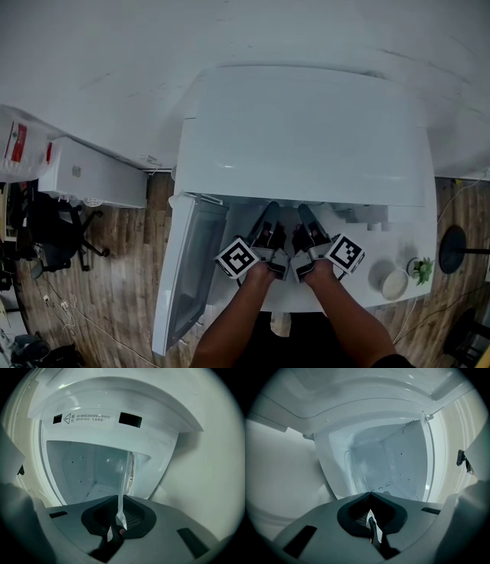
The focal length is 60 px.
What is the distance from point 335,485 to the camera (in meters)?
0.090

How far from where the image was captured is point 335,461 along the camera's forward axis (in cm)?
8.5

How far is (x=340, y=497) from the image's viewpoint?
0.308ft

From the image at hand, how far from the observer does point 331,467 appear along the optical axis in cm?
8.5

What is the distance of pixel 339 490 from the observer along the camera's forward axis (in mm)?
93

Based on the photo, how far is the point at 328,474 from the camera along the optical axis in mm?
84

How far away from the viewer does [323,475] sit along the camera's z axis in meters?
0.096
